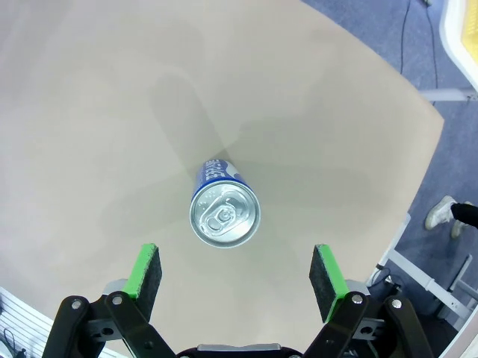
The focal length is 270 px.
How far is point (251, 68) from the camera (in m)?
0.308
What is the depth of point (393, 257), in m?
1.394
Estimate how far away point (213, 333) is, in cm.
38.0
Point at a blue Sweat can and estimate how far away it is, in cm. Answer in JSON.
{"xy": [225, 212], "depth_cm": 20.3}
